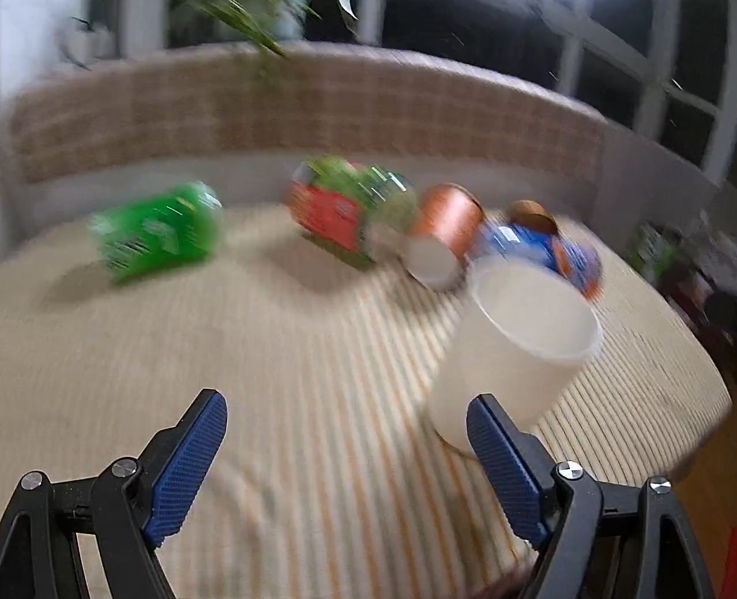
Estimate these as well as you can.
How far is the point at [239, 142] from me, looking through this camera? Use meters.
About 0.388 m.
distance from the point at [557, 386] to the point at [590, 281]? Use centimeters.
Estimated: 20.5 cm.
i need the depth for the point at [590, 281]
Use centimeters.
About 29.8 cm from the camera.
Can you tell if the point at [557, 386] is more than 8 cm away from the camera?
yes
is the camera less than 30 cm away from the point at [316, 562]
yes
